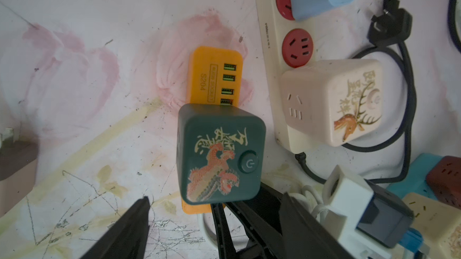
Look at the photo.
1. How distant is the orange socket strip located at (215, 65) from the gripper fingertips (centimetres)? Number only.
11.1
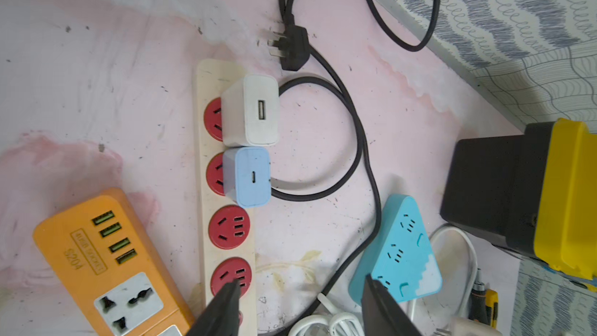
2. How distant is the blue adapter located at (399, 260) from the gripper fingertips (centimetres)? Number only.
26.3
